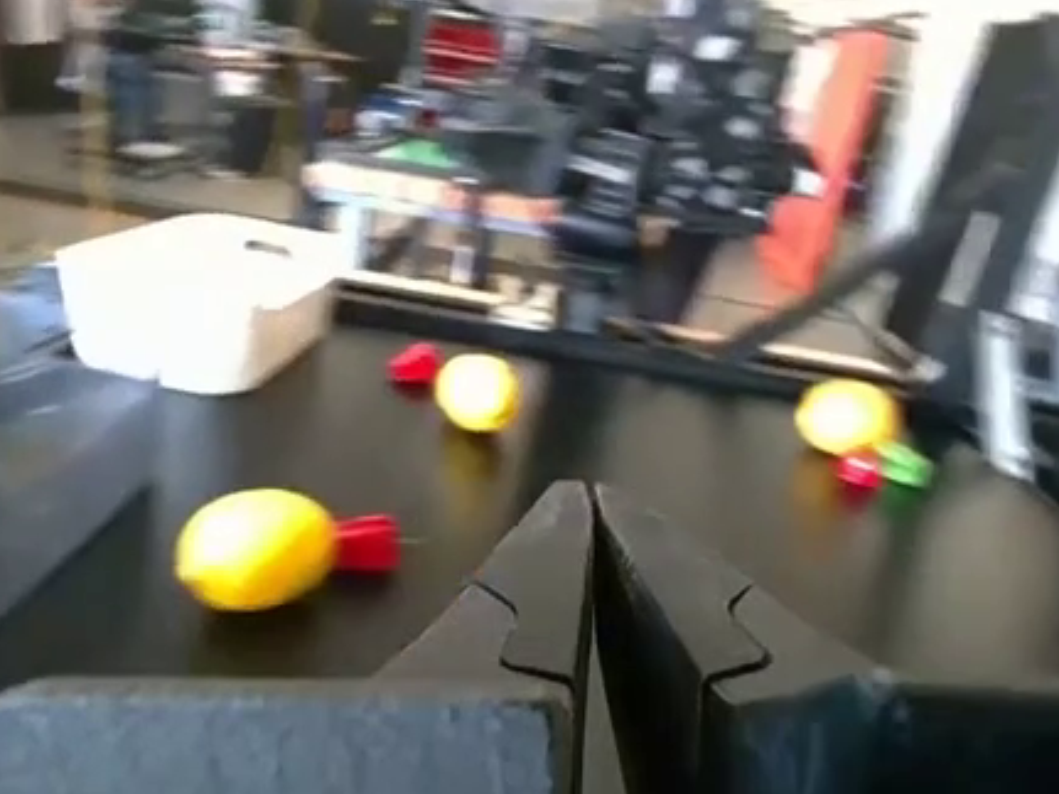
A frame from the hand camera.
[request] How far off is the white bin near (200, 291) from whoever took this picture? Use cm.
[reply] 51.6 cm.
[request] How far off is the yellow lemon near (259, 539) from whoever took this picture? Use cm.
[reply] 32.8 cm.
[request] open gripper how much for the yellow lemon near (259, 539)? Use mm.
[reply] 66 mm.
